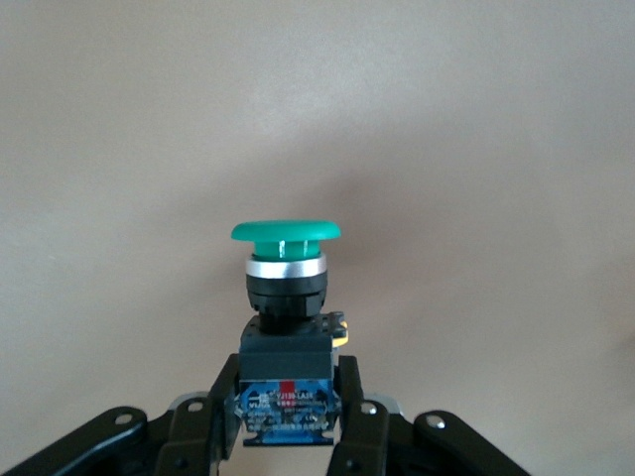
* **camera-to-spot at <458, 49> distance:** 30 cm
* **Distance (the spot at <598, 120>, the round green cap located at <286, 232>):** 32 cm
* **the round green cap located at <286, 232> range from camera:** 13 cm
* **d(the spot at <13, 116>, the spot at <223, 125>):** 18 cm
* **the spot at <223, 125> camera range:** 32 cm
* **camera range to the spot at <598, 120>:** 32 cm
